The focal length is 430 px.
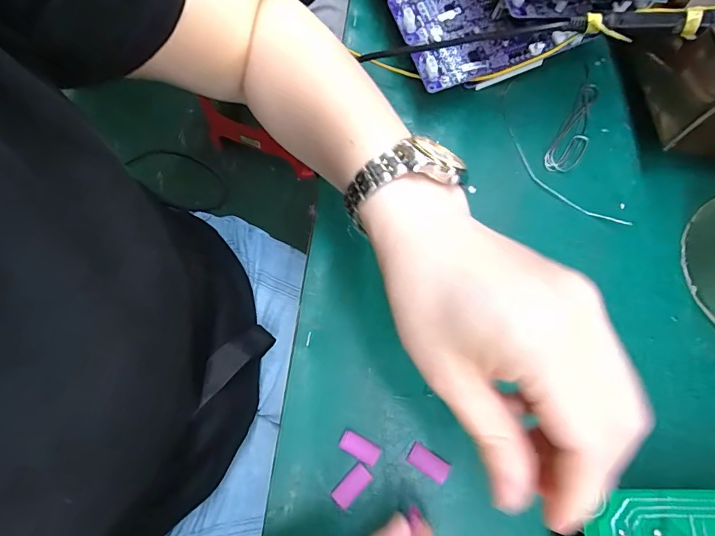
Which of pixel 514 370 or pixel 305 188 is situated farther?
pixel 305 188

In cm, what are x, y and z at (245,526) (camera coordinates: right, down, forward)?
(-10.7, 24.8, 41.2)

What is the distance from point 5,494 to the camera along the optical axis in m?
0.160

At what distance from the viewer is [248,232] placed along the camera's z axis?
493mm

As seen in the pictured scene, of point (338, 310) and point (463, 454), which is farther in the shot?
point (338, 310)

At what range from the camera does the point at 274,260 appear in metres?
0.473

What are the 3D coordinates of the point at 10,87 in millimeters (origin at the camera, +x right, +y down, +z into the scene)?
(-122, -63, 150)

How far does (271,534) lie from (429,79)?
322 mm

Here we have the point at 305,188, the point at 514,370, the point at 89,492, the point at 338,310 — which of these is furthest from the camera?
the point at 305,188

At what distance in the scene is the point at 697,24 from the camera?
0.897ft

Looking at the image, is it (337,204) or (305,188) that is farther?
(305,188)

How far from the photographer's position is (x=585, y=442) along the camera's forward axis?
141mm

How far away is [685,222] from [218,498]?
45.7 centimetres

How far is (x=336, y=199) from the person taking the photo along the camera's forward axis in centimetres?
32.1

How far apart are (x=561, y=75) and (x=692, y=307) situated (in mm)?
207

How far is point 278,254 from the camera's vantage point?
1.588 ft

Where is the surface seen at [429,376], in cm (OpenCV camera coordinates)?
(2.8, 4.3, 17.1)

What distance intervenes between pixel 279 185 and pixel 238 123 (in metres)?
0.204

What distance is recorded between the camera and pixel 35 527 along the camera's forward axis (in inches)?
6.96

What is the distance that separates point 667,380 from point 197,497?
1.234 ft

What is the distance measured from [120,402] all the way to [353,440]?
0.438ft

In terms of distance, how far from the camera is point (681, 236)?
310 mm

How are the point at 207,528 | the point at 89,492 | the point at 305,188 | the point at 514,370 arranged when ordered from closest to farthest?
1. the point at 514,370
2. the point at 89,492
3. the point at 207,528
4. the point at 305,188
